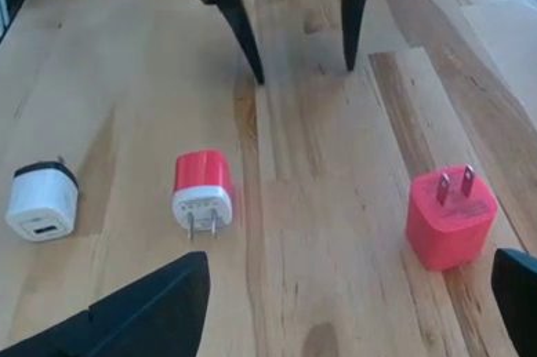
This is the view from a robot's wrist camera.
The pink adapter at (450, 219) would fall on which page of a book spread, left or right, if the image is printed mirrored?
Answer: left
In a mirrored copy of the camera image, which side of the pink adapter at (450, 219) would the white adapter at (42, 201) appear on: right or left?
Answer: right
If something struck the white adapter at (42, 201) on its right as seen in the photo, would the white adapter at (42, 201) move toward the edge or the middle of the frame?
Answer: the edge
